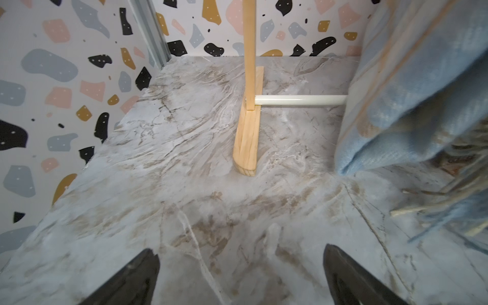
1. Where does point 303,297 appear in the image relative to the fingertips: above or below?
Below
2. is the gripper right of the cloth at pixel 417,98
No
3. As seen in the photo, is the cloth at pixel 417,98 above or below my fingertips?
Above
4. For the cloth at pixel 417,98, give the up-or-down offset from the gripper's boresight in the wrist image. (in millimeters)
71 up
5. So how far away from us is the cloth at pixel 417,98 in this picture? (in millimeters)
104
